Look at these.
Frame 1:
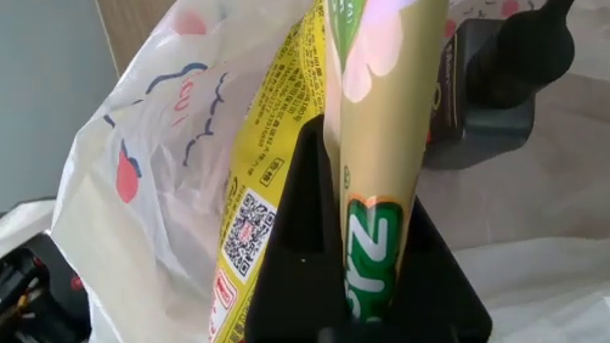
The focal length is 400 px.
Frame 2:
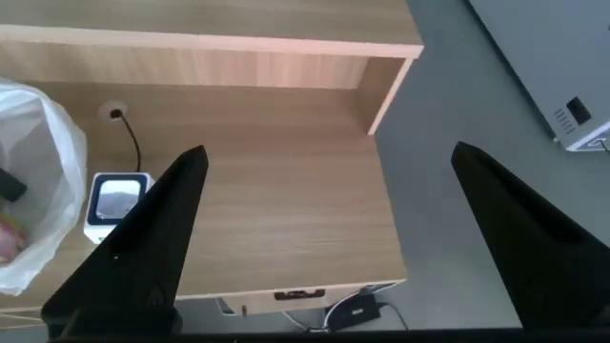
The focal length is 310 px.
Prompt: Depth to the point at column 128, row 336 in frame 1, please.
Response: about 22.6 centimeters

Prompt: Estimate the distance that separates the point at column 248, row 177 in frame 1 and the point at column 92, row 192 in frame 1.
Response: about 14.0 centimeters

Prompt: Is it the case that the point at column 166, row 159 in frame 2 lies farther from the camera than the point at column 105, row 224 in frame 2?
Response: yes

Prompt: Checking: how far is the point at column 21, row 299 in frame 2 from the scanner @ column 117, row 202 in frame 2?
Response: about 20.4 centimeters

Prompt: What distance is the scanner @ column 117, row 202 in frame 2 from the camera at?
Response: about 57.0 centimeters

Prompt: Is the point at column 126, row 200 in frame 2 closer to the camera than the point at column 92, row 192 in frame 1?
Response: no

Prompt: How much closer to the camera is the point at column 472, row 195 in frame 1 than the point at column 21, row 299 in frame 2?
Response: 23.3 centimeters

